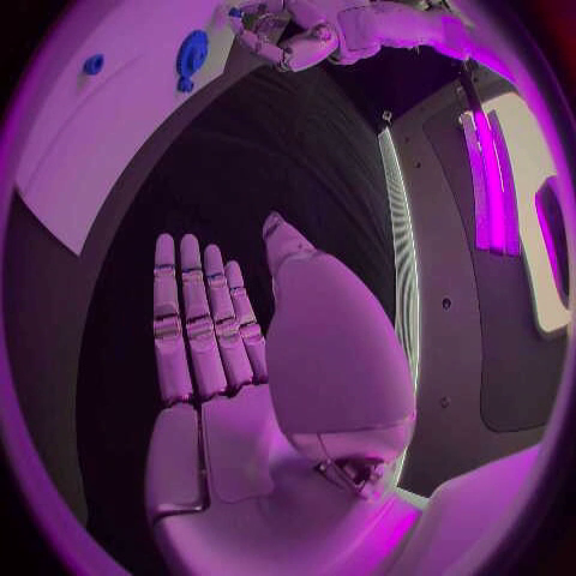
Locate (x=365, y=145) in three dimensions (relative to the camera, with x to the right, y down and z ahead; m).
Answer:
(0.928, -1.304, 1.452)

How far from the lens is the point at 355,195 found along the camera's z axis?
1.140 meters

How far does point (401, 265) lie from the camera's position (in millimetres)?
1458

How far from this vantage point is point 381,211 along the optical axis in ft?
4.651

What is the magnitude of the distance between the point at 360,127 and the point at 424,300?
174.7 centimetres

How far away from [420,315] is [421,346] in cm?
25.1

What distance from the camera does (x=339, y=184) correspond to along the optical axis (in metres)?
1.015

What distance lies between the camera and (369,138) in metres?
1.579

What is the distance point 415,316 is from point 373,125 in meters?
2.284

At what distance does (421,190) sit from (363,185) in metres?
0.872

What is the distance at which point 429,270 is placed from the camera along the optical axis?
4.077 feet

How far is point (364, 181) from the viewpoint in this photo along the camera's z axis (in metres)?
1.264

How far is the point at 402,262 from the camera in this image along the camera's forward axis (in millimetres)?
1461

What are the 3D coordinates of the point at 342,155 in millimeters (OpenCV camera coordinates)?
(470, -859, 1100)

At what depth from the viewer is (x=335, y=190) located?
0.980 meters

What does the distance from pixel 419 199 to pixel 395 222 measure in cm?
37.1

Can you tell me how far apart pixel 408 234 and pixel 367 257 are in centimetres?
84.3

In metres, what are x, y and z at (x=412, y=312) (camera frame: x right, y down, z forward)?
(1.281, 0.206, 1.321)
